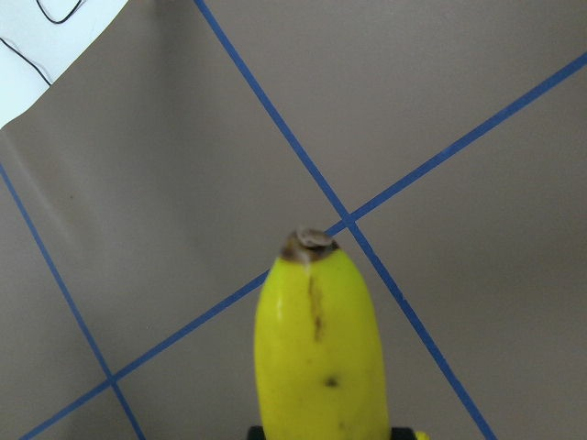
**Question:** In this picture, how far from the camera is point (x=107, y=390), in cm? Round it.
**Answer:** 59

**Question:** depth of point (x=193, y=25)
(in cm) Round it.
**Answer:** 53

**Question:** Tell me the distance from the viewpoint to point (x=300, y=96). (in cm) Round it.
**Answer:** 49

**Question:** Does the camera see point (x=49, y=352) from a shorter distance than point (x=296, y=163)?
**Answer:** Nope.

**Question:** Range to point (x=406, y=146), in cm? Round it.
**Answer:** 45

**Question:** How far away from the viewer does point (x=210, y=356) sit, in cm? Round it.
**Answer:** 53

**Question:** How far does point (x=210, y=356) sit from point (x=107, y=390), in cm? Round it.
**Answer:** 18

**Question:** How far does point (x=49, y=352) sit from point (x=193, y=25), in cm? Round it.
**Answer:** 51

